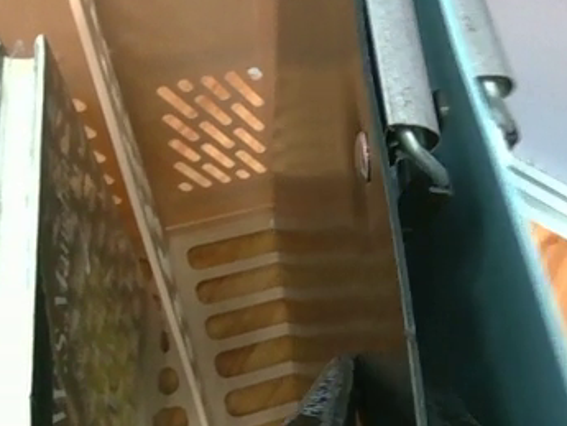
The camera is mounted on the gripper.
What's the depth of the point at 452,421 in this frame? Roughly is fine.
4 in.
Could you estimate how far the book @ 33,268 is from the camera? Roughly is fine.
8 in.
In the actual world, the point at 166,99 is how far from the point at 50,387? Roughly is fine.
7 in.
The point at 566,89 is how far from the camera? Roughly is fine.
19 in.
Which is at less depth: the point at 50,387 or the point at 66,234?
The point at 50,387.
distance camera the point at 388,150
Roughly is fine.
5 in.
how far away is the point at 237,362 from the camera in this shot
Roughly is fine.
16 in.
